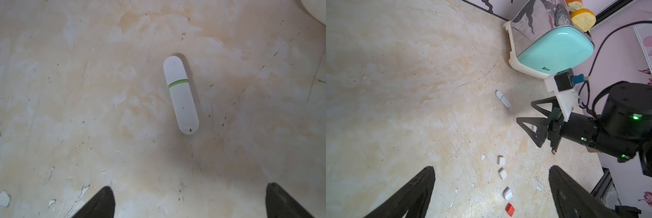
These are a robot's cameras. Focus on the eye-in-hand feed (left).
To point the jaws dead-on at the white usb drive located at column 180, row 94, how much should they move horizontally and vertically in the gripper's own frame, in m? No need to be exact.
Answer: left 0.01, up 0.02
